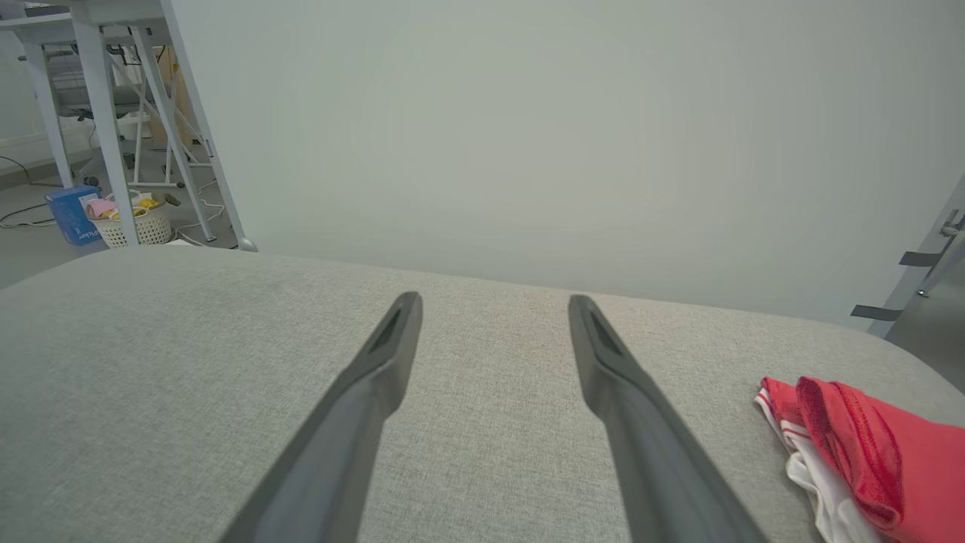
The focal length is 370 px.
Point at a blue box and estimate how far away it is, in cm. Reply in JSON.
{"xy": [68, 200], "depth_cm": 137.8}
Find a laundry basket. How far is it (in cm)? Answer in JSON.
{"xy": [152, 223], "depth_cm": 134.5}
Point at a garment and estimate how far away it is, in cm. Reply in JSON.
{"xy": [853, 423], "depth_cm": 20.7}
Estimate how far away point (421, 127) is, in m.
0.588
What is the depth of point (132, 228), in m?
1.107
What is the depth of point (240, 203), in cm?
78.4
